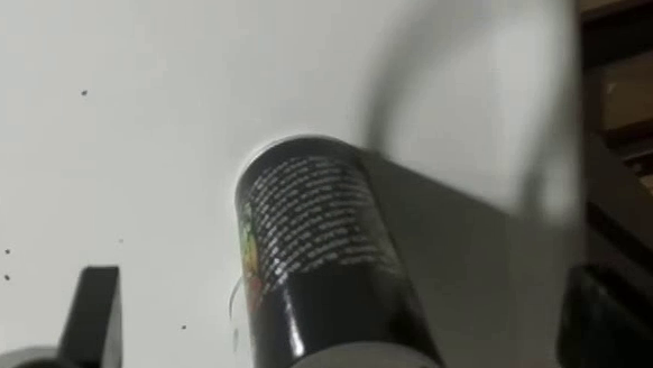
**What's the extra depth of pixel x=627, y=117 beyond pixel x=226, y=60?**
Roughly 102.3 centimetres.

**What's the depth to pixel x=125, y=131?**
Roughly 23.3 centimetres.

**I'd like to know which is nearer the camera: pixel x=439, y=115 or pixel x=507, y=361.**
Pixel x=439, y=115.

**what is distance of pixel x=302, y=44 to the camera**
Roughly 22.9 centimetres.

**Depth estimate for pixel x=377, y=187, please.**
Roughly 25.7 centimetres.

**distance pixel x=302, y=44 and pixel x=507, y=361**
Roughly 14.3 centimetres.

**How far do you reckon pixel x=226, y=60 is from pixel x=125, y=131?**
Roughly 3.6 centimetres.

